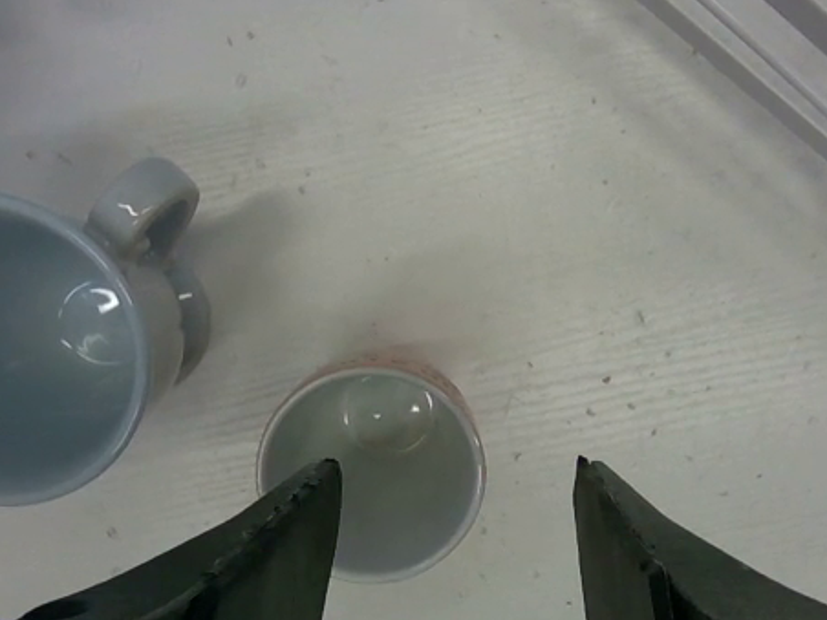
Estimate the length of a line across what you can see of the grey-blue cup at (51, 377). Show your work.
Physical span ~ 7.8 cm
Opposite edges: (51, 213), (51, 498)
Span in the image = 498 - 213 = 285 px
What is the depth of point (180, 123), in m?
0.27
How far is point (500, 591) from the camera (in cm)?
32.0
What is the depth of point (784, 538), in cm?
32.4
